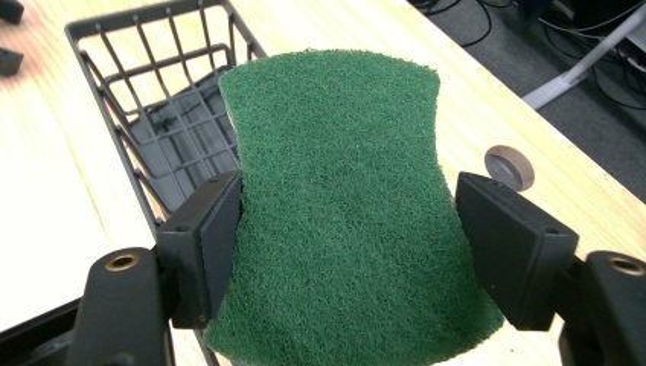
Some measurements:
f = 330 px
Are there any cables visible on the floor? Yes, there are.
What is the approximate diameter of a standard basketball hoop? A standard basketball hoop has an inner diameter of approximately 45 centimetres, or 18 inches.
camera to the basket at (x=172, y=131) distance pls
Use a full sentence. The range from the camera to the basket at (x=172, y=131) is 223 mm.
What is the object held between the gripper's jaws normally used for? It is normally used for scrubbing dishes and other surfaces clean.
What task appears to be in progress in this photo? The gripper appears to be holding a green scouring sponge above a table, beside or over a basket.
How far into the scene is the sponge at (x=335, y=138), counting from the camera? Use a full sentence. The photo places the sponge at (x=335, y=138) at a depth of 91 mm.
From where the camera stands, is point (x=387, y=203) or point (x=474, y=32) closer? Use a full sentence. Between point (x=387, y=203) and point (x=474, y=32), the one more in the foreground is point (x=387, y=203).
